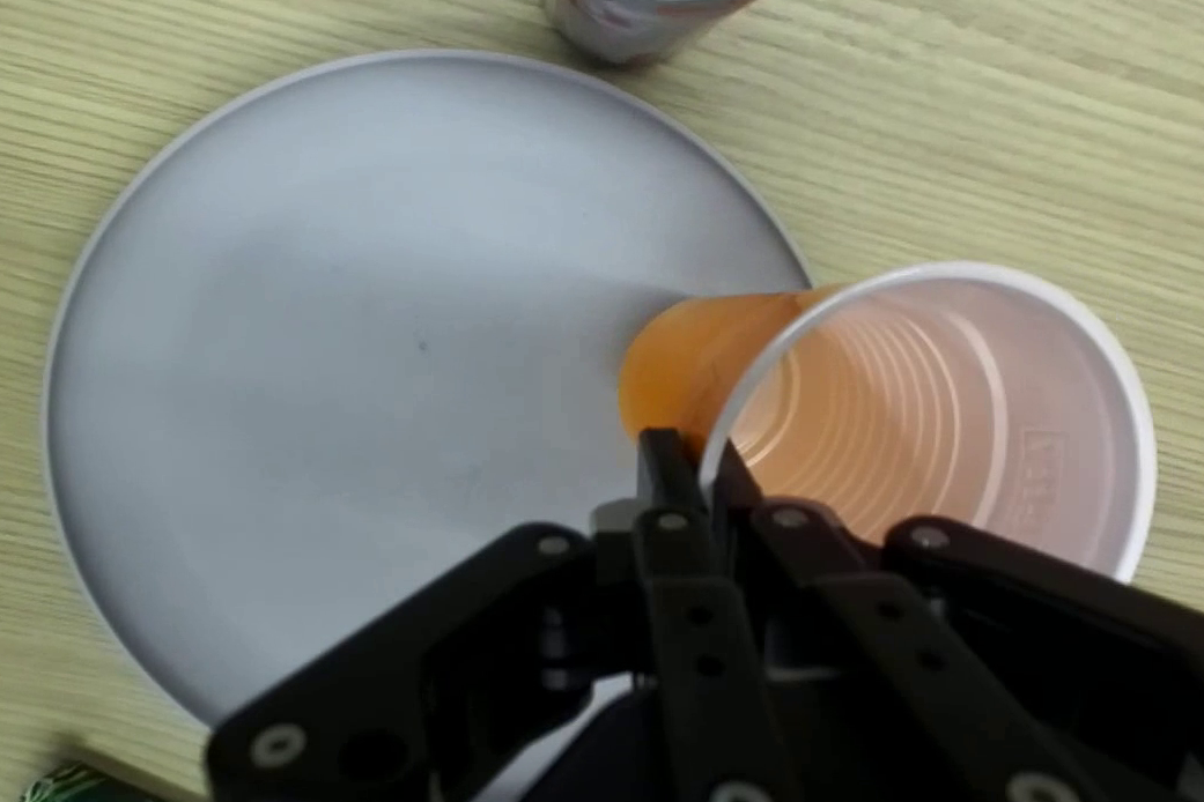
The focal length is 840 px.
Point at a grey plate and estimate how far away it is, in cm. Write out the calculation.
Pixel: (382, 262)
Opposite edges: (52, 502), (714, 153)
Size in the image = √((714 − 52)² + (502 − 153)²) = 748 px
True size ≈ 24.1 cm
Depth = focal length × true size / size in the image = 840 × 24.1 / 748 = 27.1 cm
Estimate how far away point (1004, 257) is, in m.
0.275
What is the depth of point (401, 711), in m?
0.088
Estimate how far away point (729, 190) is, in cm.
25.6
